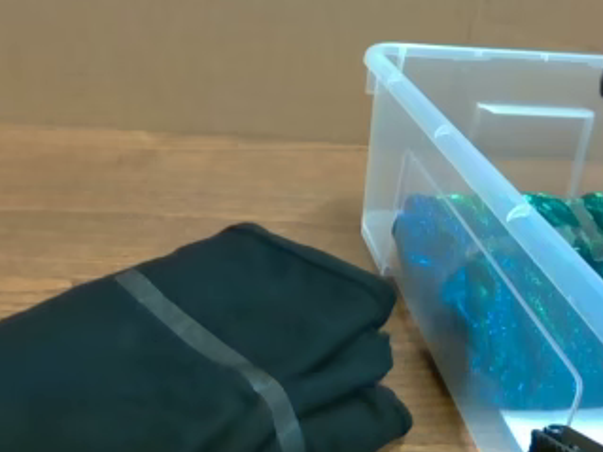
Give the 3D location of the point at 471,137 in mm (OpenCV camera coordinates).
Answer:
(125, -66, 471)

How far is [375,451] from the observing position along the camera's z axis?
296mm

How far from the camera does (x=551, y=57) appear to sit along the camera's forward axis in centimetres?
45.5

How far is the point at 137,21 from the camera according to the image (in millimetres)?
551

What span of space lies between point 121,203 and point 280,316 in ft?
0.692

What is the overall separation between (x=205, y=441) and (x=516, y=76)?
34.7 centimetres

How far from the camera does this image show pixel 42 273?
386 millimetres

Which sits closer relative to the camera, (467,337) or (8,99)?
(467,337)

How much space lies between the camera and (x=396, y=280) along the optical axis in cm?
41.5

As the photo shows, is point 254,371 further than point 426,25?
No

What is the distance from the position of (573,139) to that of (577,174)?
0.033m

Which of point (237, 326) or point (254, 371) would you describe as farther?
point (237, 326)

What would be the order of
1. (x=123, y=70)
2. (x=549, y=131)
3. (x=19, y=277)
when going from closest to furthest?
(x=19, y=277)
(x=549, y=131)
(x=123, y=70)

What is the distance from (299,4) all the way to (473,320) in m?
0.362

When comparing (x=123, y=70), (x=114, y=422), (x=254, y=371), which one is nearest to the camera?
(x=114, y=422)

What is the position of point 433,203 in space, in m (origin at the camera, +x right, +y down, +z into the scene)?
(0.071, -0.012, 0.341)

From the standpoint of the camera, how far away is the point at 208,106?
599mm

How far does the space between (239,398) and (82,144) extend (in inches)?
14.89

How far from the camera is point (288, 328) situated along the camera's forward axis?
1.034 feet

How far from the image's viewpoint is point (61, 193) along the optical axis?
476 mm

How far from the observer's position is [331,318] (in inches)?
12.87

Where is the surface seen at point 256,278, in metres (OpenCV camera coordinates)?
(-0.027, 0.031, 0.356)

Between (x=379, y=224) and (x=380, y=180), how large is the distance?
3.4 cm
